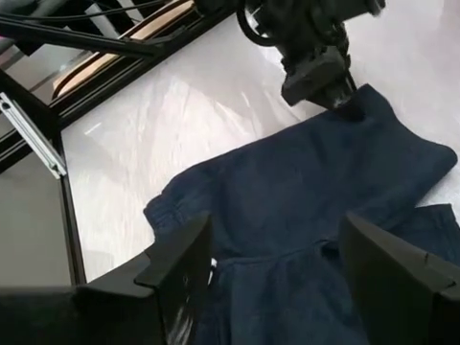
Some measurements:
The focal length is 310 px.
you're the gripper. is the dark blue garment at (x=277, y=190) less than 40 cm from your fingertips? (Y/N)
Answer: Y
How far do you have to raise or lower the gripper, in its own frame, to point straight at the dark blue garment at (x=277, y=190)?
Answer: 8.6 cm down
